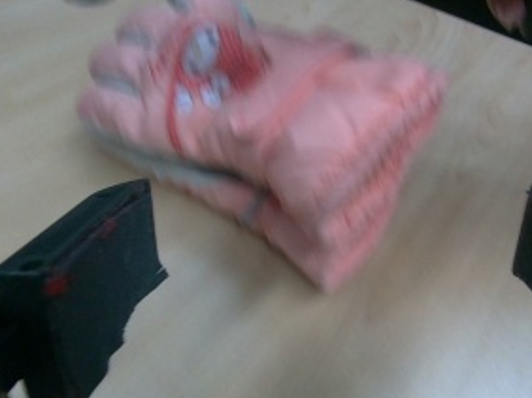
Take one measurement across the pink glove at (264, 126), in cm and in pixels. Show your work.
True size ≈ 18.3 cm
Opposite edges: (99, 49), (396, 188)
Size in the image = √((396 − 99)² + (188 − 49)²) = 328 px
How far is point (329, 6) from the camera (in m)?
0.440
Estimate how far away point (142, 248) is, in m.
0.087
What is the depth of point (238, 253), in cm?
22.1
